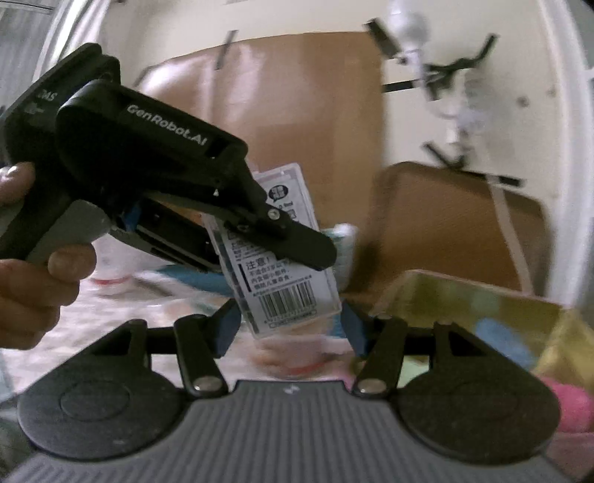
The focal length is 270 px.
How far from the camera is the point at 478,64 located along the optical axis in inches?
14.77

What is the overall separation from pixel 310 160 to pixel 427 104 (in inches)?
10.37

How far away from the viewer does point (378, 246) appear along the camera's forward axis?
0.50m

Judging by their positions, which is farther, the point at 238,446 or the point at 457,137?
the point at 457,137

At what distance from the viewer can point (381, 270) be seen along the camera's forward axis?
497 millimetres

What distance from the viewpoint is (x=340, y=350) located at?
28.4 cm

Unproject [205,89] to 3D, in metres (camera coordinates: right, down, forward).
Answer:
(-0.212, -0.371, 0.598)

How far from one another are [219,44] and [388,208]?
22.82 inches

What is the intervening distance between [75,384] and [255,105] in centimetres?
61.1

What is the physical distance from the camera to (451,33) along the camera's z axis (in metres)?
0.38

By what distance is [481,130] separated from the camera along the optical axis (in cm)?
35.9

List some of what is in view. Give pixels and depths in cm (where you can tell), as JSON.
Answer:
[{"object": "gold tin", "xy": [464, 297], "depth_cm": 36.2}, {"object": "clear packet", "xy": [287, 288]}]

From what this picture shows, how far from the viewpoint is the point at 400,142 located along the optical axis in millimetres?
472

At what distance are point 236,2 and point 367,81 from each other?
44.7cm

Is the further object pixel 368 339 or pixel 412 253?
pixel 412 253

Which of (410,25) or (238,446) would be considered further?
(410,25)

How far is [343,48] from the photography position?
46.9cm

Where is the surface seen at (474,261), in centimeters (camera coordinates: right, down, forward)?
(32.6, 4.1, 40.9)
